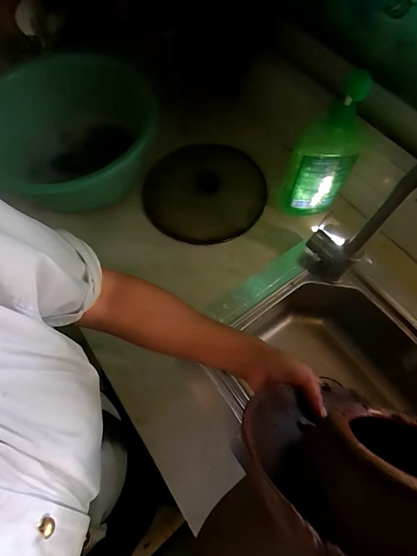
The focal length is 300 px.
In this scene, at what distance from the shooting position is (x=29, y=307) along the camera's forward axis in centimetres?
22.6

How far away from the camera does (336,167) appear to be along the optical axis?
48.4 cm

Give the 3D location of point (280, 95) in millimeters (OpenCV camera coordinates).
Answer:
(157, -399, 660)

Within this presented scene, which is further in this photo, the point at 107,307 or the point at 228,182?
the point at 228,182

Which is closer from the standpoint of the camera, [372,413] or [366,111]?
[372,413]

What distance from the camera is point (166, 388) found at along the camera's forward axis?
19.38 inches

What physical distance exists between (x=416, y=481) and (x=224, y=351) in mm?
213

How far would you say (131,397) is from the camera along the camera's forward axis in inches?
19.18

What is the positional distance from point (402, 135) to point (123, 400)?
63.3 cm

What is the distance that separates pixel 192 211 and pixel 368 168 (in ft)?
1.082

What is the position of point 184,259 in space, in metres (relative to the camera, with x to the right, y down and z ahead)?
(-0.046, -0.035, 0.573)

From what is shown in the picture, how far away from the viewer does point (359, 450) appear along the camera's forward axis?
0.699 feet

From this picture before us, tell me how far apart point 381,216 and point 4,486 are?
0.466 m

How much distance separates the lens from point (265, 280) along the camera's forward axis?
56.1cm

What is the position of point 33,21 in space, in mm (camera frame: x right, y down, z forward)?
(-365, -536, 630)

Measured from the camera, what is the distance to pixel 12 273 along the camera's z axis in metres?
0.202

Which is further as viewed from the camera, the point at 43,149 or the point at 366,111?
the point at 43,149

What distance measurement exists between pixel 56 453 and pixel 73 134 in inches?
27.01

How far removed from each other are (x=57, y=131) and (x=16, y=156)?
11.6 cm

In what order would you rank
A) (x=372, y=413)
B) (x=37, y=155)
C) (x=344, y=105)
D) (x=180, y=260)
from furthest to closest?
(x=37, y=155) > (x=180, y=260) > (x=344, y=105) > (x=372, y=413)

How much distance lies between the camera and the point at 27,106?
69.5cm

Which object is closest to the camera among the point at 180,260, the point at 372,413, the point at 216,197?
the point at 372,413

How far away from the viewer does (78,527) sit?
0.235 metres
